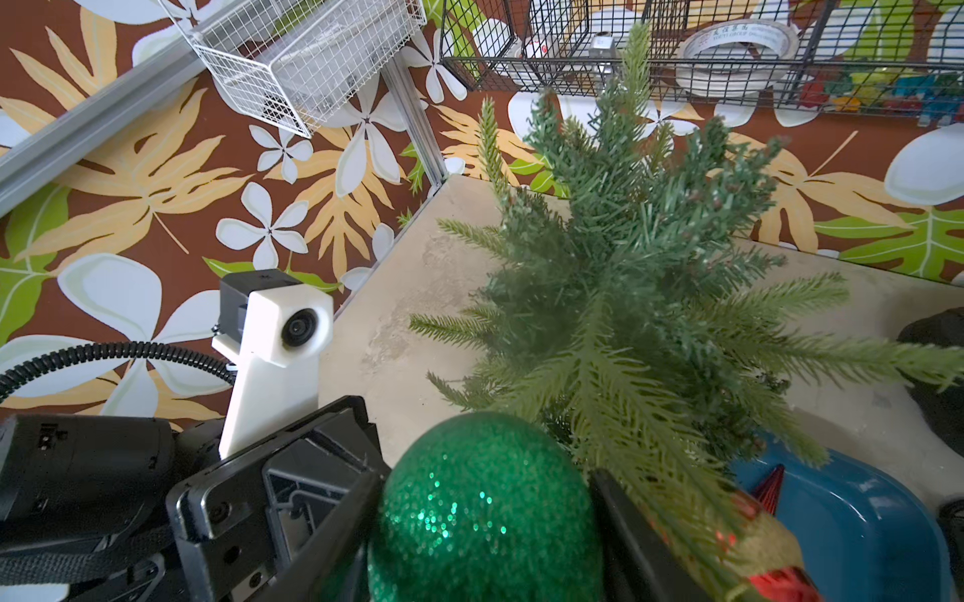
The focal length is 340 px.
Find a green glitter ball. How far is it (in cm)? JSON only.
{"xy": [487, 523], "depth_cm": 6.9}
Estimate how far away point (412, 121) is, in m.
0.73
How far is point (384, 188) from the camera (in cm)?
74.4
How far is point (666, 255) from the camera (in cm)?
16.3
